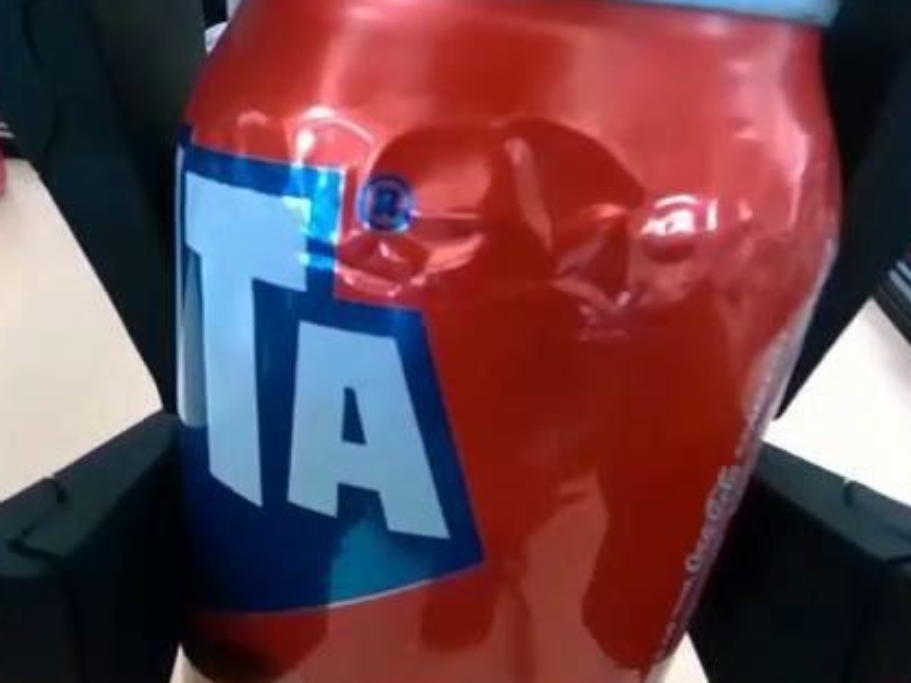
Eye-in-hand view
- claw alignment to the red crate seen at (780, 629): Not in this picture.
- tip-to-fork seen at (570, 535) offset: Not in the image.
